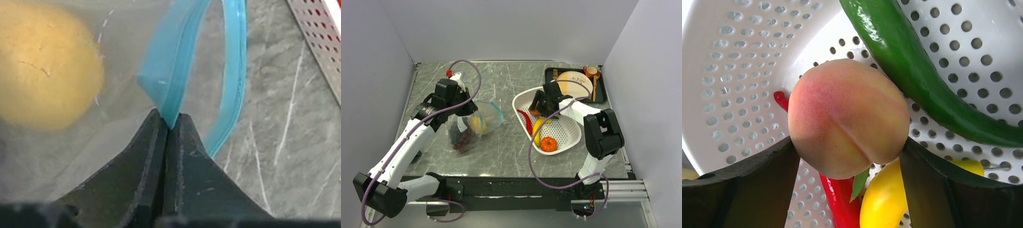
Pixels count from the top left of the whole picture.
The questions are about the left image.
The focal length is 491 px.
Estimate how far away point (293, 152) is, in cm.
44.5
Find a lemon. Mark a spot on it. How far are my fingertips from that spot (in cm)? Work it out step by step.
Where the fingertips would meet: at (173, 123), depth ≈ 14.9 cm
Lemon: at (35, 63), depth ≈ 27.4 cm
Forward = object depth − fingertip depth = 27.4 − 14.9 = 12.5 cm
Right of the fingertips ≈ -8.2 cm
Down from the fingertips ≈ -1.8 cm
Total distance = √(forward² + right² + down²) = √(12.5² + (-8.2)² + (-1.8)²) = 15.1 cm
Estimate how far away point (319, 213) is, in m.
0.46
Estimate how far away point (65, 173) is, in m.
0.35
